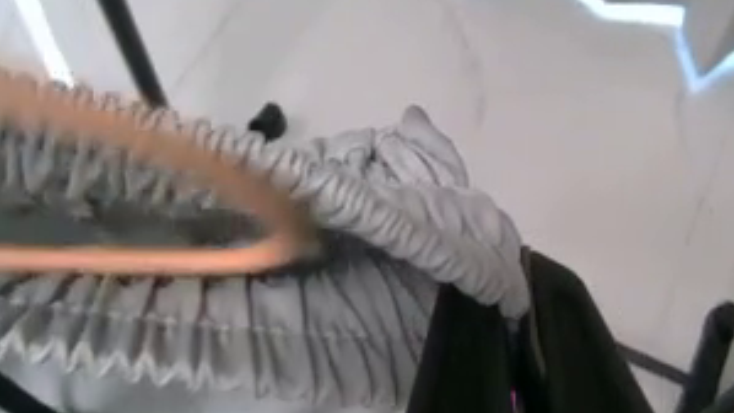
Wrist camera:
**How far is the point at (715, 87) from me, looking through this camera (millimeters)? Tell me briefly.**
The point at (715, 87) has a depth from the camera of 1262 mm.

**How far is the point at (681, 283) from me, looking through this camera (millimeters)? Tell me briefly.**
The point at (681, 283) has a depth from the camera of 1097 mm.

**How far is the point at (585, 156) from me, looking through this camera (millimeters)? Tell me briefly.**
The point at (585, 156) has a depth from the camera of 1204 mm.

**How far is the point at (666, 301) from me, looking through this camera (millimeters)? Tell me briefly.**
The point at (666, 301) has a depth from the camera of 1085 mm.

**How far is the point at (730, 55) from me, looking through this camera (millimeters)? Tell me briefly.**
The point at (730, 55) has a depth from the camera of 1243 mm.

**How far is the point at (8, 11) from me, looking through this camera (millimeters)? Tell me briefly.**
The point at (8, 11) has a depth from the camera of 1365 mm.

